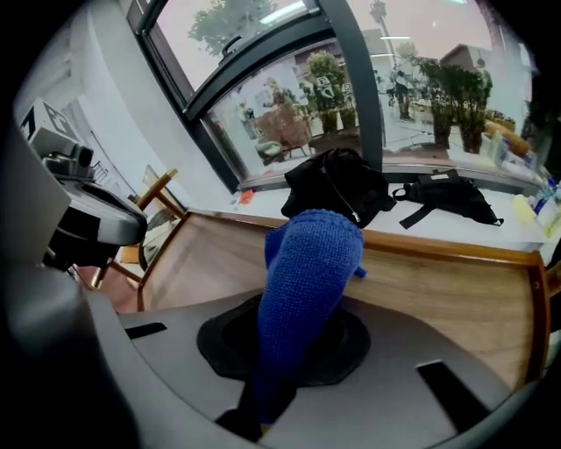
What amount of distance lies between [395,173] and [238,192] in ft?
3.158

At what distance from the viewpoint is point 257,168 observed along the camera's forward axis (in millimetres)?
1149

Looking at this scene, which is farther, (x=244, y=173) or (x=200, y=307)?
(x=244, y=173)

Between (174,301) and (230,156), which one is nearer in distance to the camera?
(174,301)

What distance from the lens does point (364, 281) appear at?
88 millimetres

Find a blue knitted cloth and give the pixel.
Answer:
(307, 263)

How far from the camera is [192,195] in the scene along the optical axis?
71.2 cm

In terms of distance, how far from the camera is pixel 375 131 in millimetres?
343

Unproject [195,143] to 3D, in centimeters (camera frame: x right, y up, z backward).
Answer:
(-57.1, 50.0, -66.2)

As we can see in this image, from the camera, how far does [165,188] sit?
0.804 m

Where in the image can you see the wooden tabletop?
(438, 281)

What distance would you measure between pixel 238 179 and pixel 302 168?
26.20 inches

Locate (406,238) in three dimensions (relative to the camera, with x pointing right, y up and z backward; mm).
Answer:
(94, -12, -83)

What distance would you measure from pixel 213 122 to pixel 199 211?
839mm

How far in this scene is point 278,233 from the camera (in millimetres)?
92

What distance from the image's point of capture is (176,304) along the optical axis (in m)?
0.153

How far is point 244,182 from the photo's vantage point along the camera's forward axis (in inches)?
38.02

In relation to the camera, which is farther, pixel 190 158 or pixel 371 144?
pixel 190 158

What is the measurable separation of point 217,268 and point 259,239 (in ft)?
0.242
